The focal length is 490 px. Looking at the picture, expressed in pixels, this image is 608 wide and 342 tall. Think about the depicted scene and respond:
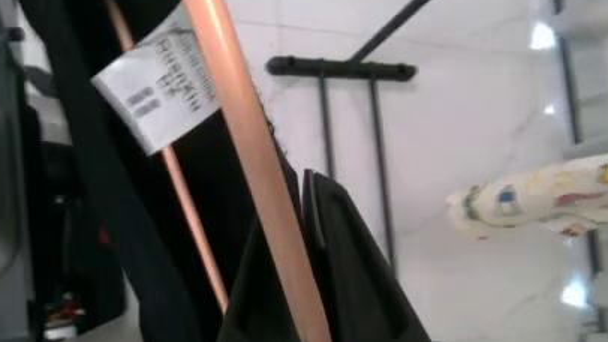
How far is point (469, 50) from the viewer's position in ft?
4.762

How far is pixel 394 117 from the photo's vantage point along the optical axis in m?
1.309

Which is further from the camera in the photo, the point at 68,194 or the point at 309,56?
the point at 309,56

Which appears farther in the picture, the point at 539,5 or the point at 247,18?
the point at 539,5

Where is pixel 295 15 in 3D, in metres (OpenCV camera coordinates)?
(-0.024, -0.392, 1.256)

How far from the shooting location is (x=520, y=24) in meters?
1.540

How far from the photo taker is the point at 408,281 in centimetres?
123.3

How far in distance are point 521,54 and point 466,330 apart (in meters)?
0.830

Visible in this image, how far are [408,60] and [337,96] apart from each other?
9.86 inches

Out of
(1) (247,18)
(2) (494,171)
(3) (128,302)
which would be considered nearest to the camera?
(3) (128,302)

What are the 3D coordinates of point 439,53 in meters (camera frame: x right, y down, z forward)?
(0.374, -0.327, 1.411)

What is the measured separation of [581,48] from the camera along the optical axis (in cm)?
152.3

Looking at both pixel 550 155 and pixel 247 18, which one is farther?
pixel 550 155

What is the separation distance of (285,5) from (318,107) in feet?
0.899

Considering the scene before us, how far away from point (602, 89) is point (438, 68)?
0.488 m

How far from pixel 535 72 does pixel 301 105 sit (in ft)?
2.531

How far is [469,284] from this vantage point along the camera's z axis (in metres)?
1.295

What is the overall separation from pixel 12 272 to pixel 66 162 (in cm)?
52.4

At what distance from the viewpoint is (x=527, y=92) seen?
1.496m

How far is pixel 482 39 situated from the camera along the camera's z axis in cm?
147.7

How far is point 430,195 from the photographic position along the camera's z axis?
1304mm

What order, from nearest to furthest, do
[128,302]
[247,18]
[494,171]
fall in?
1. [128,302]
2. [247,18]
3. [494,171]

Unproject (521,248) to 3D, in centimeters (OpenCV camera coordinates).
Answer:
(60.0, 21.6, 138.2)
